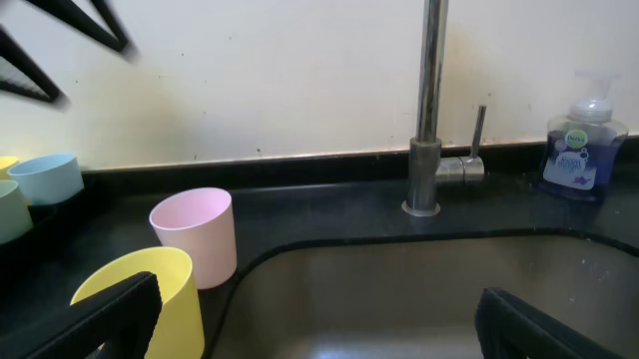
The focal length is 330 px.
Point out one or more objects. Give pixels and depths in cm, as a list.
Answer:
- pink cup (195, 244): 29.5 cm
- faucet (429, 110): 36.8 cm
- soap bottle (585, 140): 39.1 cm

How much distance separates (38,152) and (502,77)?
2.284ft

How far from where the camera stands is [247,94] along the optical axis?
18.07 inches

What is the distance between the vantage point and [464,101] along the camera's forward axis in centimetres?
46.5

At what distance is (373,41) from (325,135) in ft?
0.464

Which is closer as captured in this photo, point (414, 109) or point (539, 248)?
point (539, 248)

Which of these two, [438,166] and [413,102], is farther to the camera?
[413,102]

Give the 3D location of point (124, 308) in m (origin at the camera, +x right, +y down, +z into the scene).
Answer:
(-0.048, 0.031, 0.080)

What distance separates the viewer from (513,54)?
0.439 metres

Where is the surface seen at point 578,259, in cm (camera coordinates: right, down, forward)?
(29.8, 8.8, 37.1)

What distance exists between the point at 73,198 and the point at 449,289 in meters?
0.519

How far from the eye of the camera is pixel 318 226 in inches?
15.97

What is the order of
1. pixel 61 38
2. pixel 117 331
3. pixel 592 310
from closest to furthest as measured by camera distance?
pixel 117 331 → pixel 592 310 → pixel 61 38

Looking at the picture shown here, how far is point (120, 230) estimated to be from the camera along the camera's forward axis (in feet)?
1.432

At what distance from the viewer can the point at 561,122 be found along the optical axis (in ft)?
1.354

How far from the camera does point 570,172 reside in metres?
0.410

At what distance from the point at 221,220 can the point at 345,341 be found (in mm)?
212

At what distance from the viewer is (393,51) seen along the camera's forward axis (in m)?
0.433
